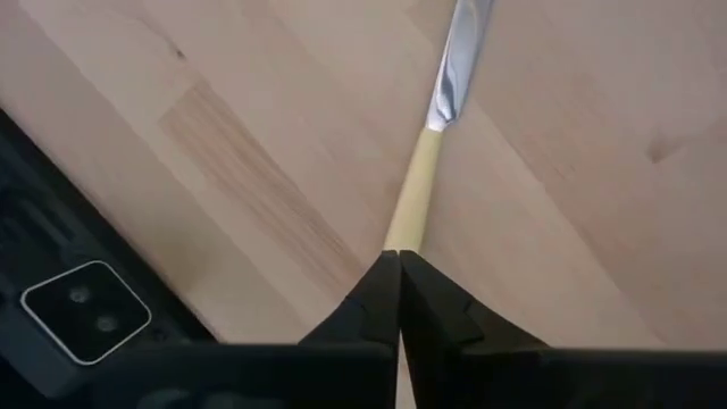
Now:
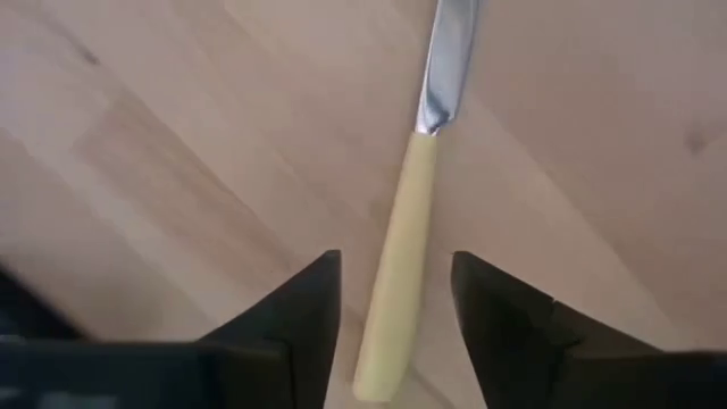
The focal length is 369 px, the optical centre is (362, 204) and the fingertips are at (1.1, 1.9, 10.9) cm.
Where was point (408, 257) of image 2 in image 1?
[413, 230]
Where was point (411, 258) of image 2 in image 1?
[415, 231]
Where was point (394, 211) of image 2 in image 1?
[402, 196]
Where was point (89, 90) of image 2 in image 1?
[174, 77]
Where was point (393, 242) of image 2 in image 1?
[399, 222]
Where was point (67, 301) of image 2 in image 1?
[144, 241]
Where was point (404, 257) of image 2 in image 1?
[410, 230]
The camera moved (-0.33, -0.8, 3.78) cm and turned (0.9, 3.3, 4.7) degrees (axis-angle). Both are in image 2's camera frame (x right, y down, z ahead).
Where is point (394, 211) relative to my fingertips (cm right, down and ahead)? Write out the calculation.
Same point in image 1: (402, 196)
Lens distortion: small
With the camera's turn undone = (402, 196) rotated by (-0.9, -3.3, -4.7) degrees = (380, 199)
Shift in x = 380 - 394 = -14 px
Pixels from centre = 380 - 362 = 18 px
Depth = (focal length * move right - pixels from centre * move ahead) / shift = (369 * (-0.33) - 18 * 3.78) / (-14) = (-121.77 - 68.04) / (-14) = -189.81 / (-14) = 13.6 cm
Right of the camera = (x - centre x) * depth / focal length = (394 - 362) * 13.6 / 369 = 1.2 cm
Down from the camera = (y - centre y) * depth / focal length = (211 - 204) * 13.6 / 369 = 0.3 cm
From the fingertips = (right, down, depth) - fingertips = (1.2, 0.3, 13.6) - (1.1, 1.9, 10.9) = (0.1, -1.6, 2.7) cm
Is that point where the fingertips would close? no
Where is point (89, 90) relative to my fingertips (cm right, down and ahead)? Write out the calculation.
Same point in image 1: (174, 77)
Lens distortion: small
With the camera's turn undone = (174, 77) rotated by (-0.9, -3.3, -4.7) degrees = (137, 97)
Shift in x = 137 - 89 = 48 px
Pixels from centre = 137 - 362 = -225 px
Depth = (focal length * move right - pixels from centre * move ahead) / shift = (369 * (-0.33) - (-225) * 3.78) / 48 = (-121.77 - (-850.5)) / 48 = 728.73 / 48 = 15.2 cm
Right of the camera ≈ -11.4 cm
Down from the camera ≈ -4.8 cm
From the fingertips = (right, down, depth) - fingertips = (-11.4, -4.8, 15.2) - (1.1, 1.9, 10.9) = (-12.5, -6.7, 4.3) cm
Is that point where the fingertips would close? no
